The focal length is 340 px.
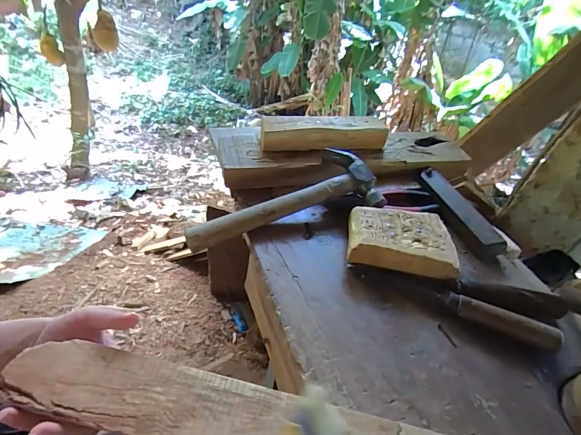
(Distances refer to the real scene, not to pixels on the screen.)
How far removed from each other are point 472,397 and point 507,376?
53 mm

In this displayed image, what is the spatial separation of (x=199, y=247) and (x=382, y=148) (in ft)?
1.205

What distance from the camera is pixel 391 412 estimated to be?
1.045 feet

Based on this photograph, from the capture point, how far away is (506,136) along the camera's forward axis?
864 millimetres

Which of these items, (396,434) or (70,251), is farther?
(70,251)

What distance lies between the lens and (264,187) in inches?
21.25

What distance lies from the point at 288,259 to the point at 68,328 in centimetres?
24.4

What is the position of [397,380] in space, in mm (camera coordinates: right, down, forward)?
(106, 161, 341)

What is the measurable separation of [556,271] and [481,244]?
253 mm

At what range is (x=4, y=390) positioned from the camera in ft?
0.936

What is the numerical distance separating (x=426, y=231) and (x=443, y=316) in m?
0.112

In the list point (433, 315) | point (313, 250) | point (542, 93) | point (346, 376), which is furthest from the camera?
point (542, 93)

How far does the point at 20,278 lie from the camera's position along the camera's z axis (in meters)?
1.396

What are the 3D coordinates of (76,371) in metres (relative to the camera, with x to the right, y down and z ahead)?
(-0.187, 0.135, 0.300)

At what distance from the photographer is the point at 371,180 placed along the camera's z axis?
0.508m

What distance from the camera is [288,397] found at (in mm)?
307

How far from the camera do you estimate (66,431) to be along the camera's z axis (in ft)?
0.905

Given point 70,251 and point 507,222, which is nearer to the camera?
point 507,222

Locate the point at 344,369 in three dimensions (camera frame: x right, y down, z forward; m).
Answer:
(0.054, 0.151, 0.343)

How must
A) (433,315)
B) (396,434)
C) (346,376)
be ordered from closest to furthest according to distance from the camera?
(396,434), (346,376), (433,315)

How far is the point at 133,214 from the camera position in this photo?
2.591 metres

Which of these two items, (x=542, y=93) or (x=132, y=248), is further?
(x=132, y=248)

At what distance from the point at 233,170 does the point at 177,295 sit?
0.960 metres
